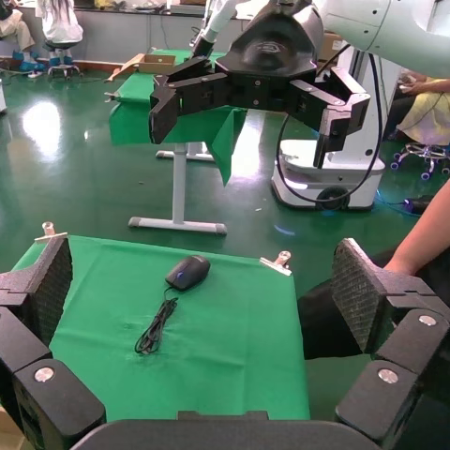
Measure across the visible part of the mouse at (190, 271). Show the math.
Physical span ~ 9.5 cm
Opposite edges: (174, 288), (205, 257)
Span in the image = sqrt((205 - 174)**2 + (288 - 257)**2) = 44 px
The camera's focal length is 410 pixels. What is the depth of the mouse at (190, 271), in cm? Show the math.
Depth = focal length * physical span / span in the image = 410 * 9.5 / 44 = 88.5 cm
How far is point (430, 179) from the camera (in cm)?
288.8
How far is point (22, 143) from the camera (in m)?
3.146
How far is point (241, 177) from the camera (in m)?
2.763
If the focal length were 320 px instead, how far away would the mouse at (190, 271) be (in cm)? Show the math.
Depth = focal length * physical span / span in the image = 320 * 9.5 / 44 = 69.1 cm
